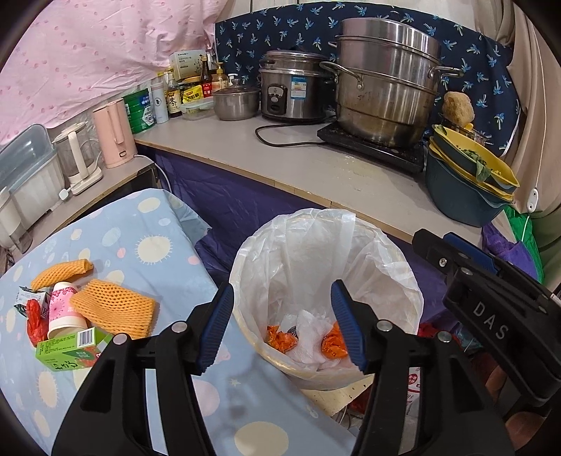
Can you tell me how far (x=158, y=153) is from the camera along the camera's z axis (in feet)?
2.340

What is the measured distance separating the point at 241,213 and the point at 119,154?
0.523 metres

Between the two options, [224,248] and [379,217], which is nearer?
[379,217]

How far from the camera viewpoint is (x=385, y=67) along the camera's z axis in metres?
0.327

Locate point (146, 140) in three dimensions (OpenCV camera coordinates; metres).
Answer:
(-0.488, -0.317, 0.625)

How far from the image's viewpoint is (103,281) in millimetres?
230

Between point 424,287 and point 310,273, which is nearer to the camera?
point 310,273

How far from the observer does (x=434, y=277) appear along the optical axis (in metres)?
0.418

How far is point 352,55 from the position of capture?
1.162 ft

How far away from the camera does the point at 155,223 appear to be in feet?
1.167

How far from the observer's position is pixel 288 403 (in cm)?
17.3

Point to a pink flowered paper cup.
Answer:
(65, 312)

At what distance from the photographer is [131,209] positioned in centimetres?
37.9

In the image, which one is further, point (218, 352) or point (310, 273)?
point (310, 273)

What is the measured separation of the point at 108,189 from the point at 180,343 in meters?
0.679

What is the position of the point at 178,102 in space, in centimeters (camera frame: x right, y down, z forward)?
(-47.2, -57.8, 79.2)

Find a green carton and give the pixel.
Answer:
[70, 351]

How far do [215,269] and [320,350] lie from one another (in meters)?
0.679

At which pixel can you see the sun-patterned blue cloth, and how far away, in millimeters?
(140,246), 310 millimeters

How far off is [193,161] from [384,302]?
641 mm
